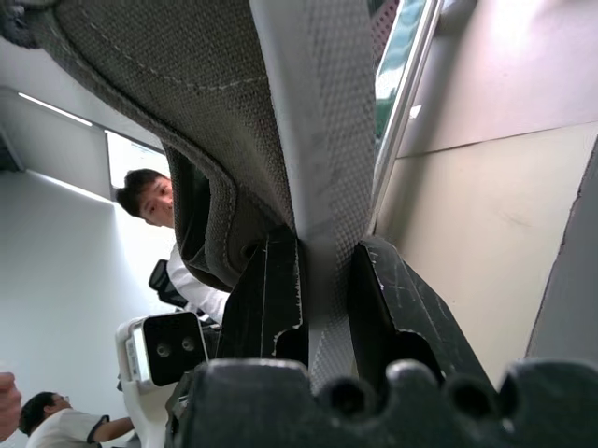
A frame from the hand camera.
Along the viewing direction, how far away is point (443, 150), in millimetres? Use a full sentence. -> By my estimate, point (443, 150) is 436mm from the camera.
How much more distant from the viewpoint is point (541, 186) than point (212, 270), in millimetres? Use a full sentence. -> The extra depth of point (541, 186) over point (212, 270) is 162mm.
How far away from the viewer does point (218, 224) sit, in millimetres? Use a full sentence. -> From the lens, point (218, 224) is about 110mm away.
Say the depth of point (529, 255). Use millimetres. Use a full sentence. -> From where the picture was taken, point (529, 255) is about 277mm away.
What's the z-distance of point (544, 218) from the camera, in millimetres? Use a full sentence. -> The depth of point (544, 218) is 278mm.
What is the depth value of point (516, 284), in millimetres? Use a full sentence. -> Looking through the camera, point (516, 284) is about 277mm away.
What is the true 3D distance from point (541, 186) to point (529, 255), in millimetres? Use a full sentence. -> The 3D distance between point (541, 186) and point (529, 255) comes to 59mm.
